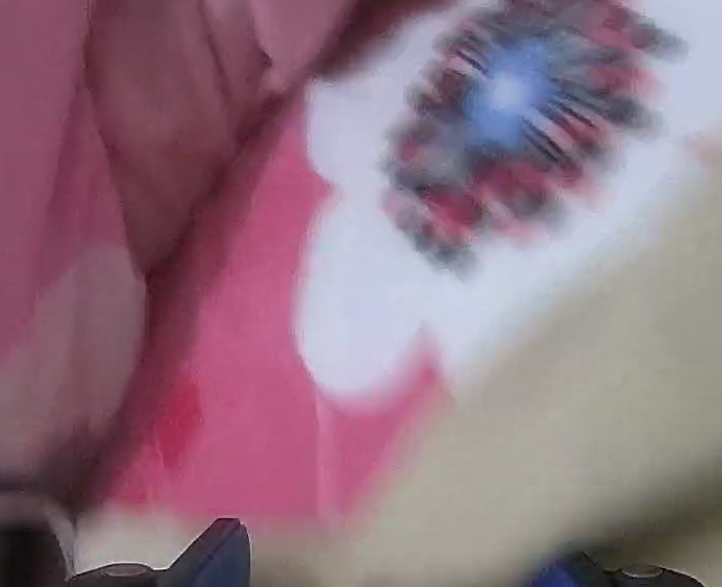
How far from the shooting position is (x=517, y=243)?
0.24 meters

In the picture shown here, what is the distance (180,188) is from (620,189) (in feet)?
0.90

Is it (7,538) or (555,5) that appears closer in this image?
(555,5)

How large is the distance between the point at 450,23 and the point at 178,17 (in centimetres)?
14.3

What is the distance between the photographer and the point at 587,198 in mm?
228

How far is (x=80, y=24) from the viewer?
1.147 ft

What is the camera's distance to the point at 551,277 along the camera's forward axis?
0.23 meters

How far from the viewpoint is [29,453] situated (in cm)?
38.1

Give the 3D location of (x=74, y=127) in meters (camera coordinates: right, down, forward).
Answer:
(-0.144, -0.085, 0.368)

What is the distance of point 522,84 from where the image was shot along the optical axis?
272mm

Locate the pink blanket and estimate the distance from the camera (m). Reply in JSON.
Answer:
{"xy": [206, 25], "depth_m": 0.378}

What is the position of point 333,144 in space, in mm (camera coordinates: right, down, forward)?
(-13, -69, 357)

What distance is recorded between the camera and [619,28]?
24.5 centimetres

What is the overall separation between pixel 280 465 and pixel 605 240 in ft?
0.51

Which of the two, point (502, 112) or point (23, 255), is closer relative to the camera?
point (502, 112)

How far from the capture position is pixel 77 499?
0.42m

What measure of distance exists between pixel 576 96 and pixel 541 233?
5.1cm
